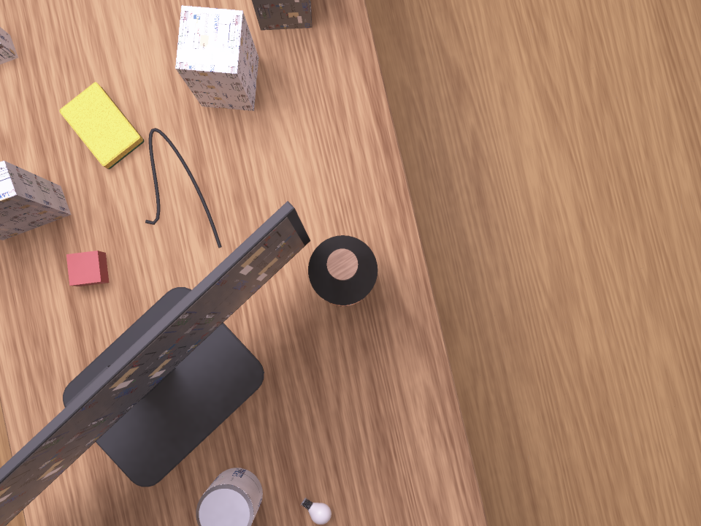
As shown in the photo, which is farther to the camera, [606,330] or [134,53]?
[606,330]

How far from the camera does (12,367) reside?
1.168 m

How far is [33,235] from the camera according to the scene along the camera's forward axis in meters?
1.178

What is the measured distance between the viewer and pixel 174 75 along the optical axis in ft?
3.905

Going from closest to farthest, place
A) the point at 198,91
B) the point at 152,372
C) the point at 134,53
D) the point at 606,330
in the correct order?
1. the point at 152,372
2. the point at 198,91
3. the point at 134,53
4. the point at 606,330

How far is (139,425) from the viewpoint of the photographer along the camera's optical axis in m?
1.155

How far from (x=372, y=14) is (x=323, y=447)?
1008mm

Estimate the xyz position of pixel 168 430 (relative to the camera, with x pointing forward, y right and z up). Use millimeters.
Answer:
(1154, -231, -212)

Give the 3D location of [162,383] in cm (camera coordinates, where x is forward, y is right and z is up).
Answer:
(115.8, -23.9, -15.4)

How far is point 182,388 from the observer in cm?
115.7

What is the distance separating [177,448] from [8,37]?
57.2 centimetres

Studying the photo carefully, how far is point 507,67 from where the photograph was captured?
6.042ft

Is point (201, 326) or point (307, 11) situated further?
point (307, 11)

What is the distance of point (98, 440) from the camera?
3.784ft

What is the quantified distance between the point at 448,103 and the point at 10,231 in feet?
3.196

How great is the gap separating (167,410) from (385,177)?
1.341 feet

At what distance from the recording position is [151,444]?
115.3 centimetres
